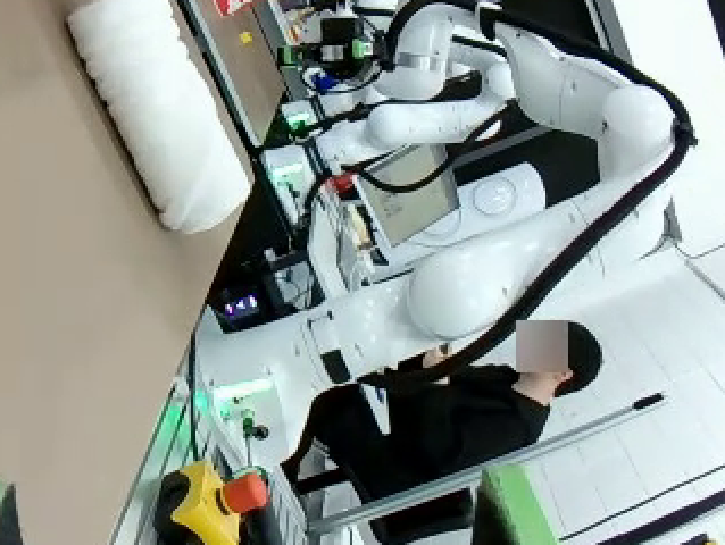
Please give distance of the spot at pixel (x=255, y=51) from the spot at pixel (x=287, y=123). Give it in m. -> 0.33m
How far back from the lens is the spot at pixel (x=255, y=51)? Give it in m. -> 2.64m
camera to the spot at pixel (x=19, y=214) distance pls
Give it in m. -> 0.43m
